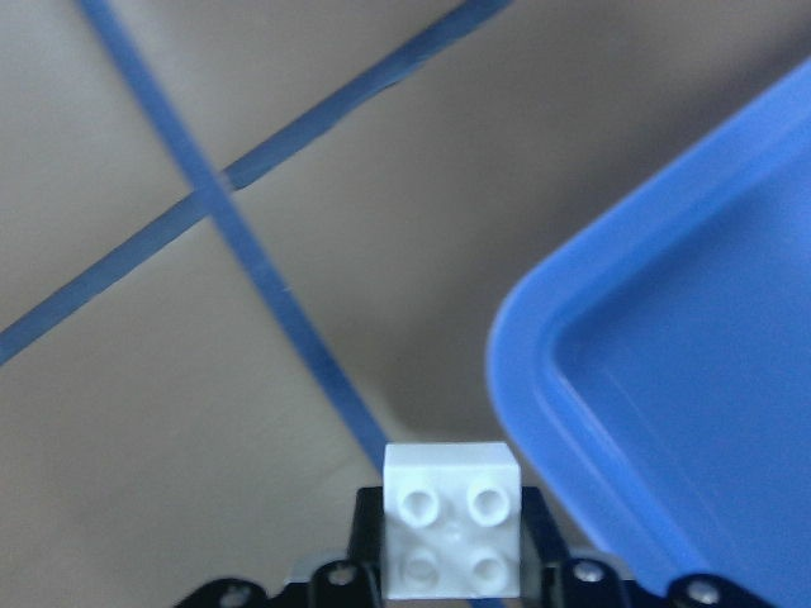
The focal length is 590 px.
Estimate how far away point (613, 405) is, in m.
0.21
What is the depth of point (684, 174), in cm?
20.5
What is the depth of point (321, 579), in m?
0.11
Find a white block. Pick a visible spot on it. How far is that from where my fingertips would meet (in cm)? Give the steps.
Where the fingertips would meet: pixel (454, 516), depth: about 16.0 cm
White block: pixel (451, 494), depth: about 13.9 cm
Forward = object depth - fingertip depth = 13.9 - 16.0 = -2.1 cm
Right of the fingertips: about -0.2 cm
Down from the fingertips: about -1.3 cm
Distance = sqrt(forward^2 + right^2 + down^2) = sqrt((-2.1)^2 + (-0.2)^2 + (-1.3)^2) = 2.5 cm
